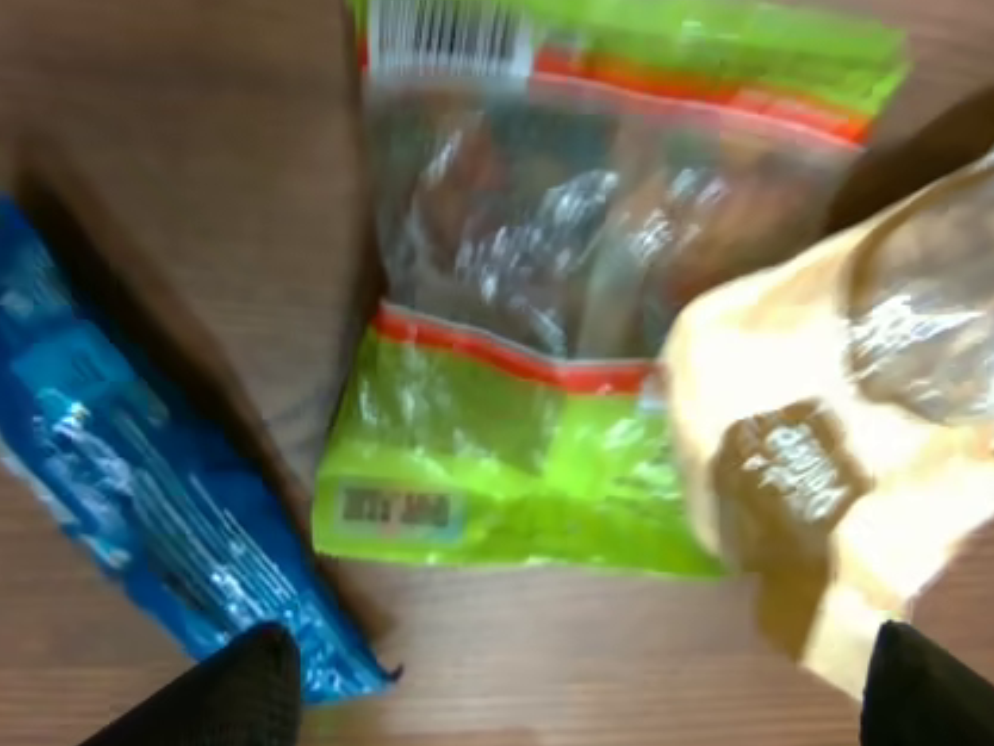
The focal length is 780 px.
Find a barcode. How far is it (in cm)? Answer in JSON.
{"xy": [432, 34], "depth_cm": 17.5}
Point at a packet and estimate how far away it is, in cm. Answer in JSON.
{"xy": [134, 473], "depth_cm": 20.4}
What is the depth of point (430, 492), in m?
0.23
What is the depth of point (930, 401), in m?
0.21
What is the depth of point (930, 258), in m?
0.20
